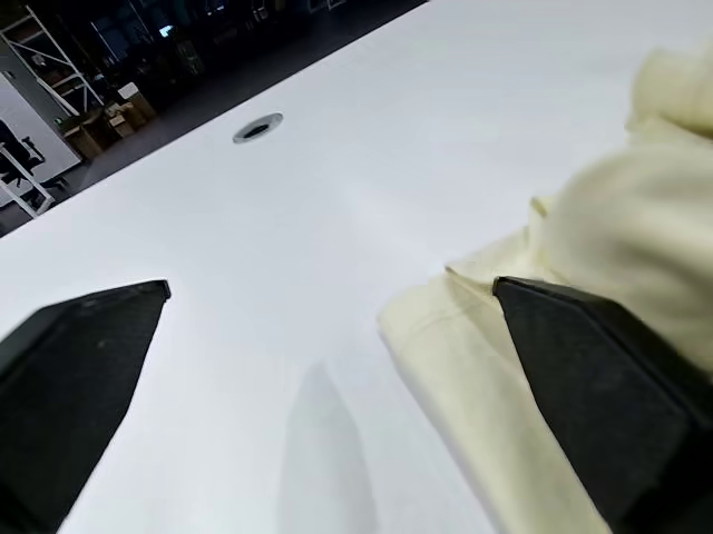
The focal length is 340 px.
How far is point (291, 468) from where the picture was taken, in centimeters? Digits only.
14
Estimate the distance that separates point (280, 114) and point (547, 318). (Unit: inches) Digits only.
16
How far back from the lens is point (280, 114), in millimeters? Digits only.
397
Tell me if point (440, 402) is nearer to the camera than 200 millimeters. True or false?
true
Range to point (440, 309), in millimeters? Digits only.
153
